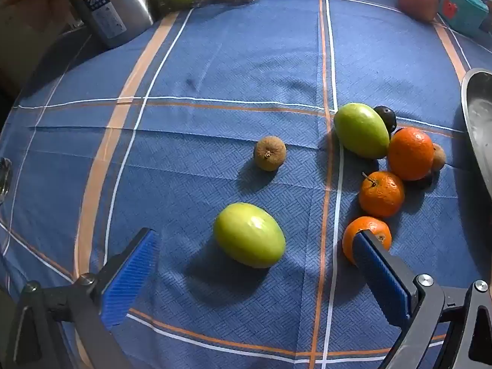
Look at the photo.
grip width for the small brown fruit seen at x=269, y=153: 2.5 centimetres
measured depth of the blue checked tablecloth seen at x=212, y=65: 24.1 centimetres
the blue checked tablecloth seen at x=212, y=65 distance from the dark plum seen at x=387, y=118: 18.8 centimetres
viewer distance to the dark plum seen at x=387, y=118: 17.7 centimetres
